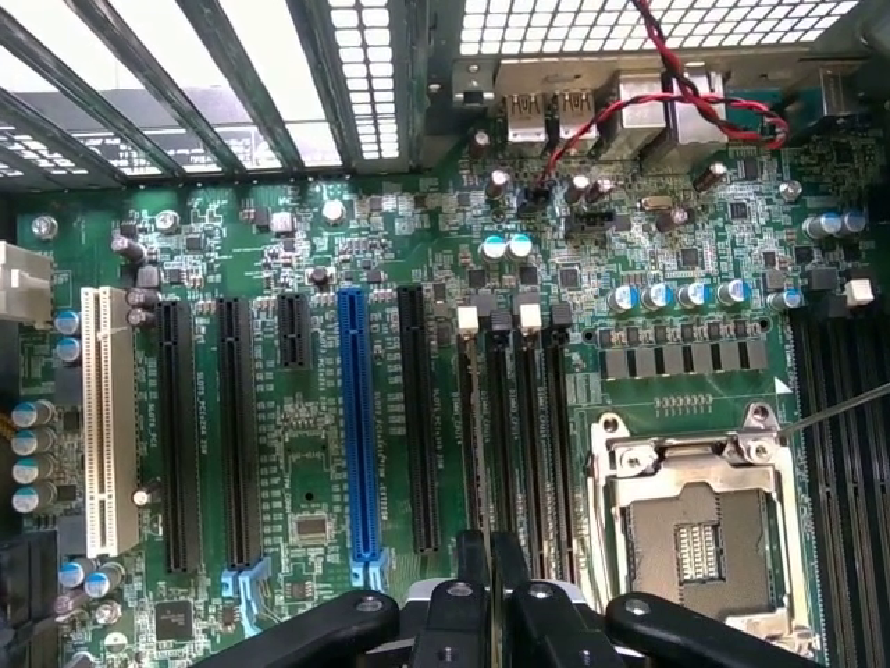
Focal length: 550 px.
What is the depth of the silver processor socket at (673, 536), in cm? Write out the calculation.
Physical span ≈ 7.6 cm
Opposite edges: (591, 542), (798, 527)
Span in pixels = √((798 − 591)² + (542 − 527)²) = 208 px
Distance from the camera = focal length × physical span ÷ span in pixels = 550 × 7.6 ÷ 208 = 20.1 cm
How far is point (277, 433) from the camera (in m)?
0.190
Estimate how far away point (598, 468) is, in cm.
19.3
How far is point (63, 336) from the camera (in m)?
0.188
